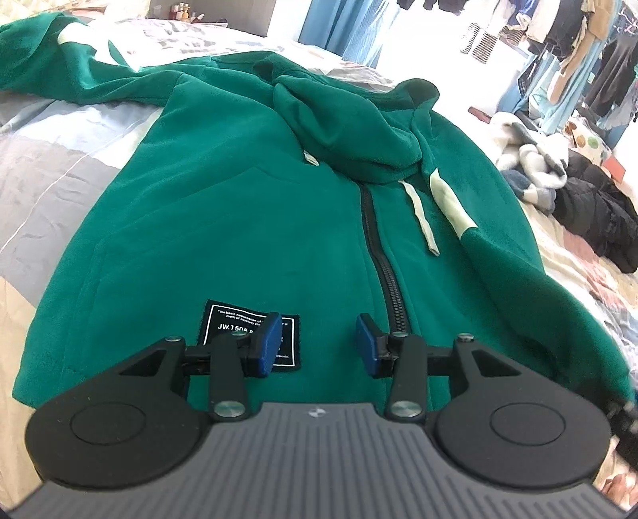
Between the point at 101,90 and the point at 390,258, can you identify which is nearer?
the point at 390,258

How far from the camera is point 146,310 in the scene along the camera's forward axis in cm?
14.7

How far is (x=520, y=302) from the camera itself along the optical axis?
201 millimetres

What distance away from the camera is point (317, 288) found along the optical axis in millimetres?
211

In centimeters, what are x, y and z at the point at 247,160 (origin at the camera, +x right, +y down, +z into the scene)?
(-6.8, -8.5, 26.9)

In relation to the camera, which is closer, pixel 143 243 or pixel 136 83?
pixel 143 243

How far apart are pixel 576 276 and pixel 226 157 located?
53.8cm

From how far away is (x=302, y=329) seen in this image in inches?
7.16

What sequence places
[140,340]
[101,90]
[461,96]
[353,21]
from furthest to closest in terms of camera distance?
1. [461,96]
2. [353,21]
3. [101,90]
4. [140,340]

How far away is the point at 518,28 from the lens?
37.80 inches

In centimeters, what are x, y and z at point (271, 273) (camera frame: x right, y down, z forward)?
(-3.4, 1.5, 20.6)

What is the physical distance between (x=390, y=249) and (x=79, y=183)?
1.012 feet

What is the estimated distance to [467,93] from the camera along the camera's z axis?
2058mm

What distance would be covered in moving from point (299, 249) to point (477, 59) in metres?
1.95

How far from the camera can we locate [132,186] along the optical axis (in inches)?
8.27

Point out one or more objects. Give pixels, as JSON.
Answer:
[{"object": "bed quilt", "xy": [51, 167]}]

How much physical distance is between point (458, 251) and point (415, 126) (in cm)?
26.6

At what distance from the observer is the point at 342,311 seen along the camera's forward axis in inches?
7.92
